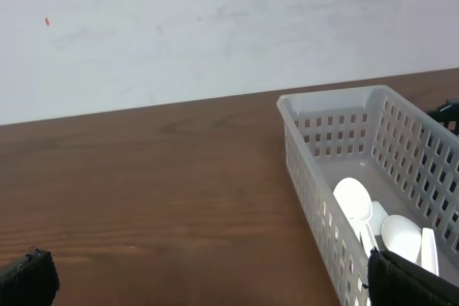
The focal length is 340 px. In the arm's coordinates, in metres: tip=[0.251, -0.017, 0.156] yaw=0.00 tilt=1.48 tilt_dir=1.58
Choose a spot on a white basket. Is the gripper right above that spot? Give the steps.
White basket: at (328, 141)
Spot straight below the gripper: below the picture
Gap right in the picture: about 0.133 m
Gap up in the picture: about 0.286 m
Picture right, in the arm's axes = (cos(yaw), sin(yaw)) = (cos(0.00), sin(0.00)) = (1.000, 0.000)
Picture up, in the arm's axes = (-sin(yaw), cos(yaw)) = (0.000, 1.000)
Move = gap right * picture right + gap up * picture up = 0.133 * (1.000, 0.000) + 0.286 * (0.000, 1.000) = (0.133, 0.286) m
New position = tip + move = (0.251, -0.017) + (0.133, 0.286) = (0.384, 0.269) m
Distance to move = sqrt(0.133^2 + 0.286^2) = 0.315 m
Lined up (within 0.02 m)? 0.315 >= 0.02, so no
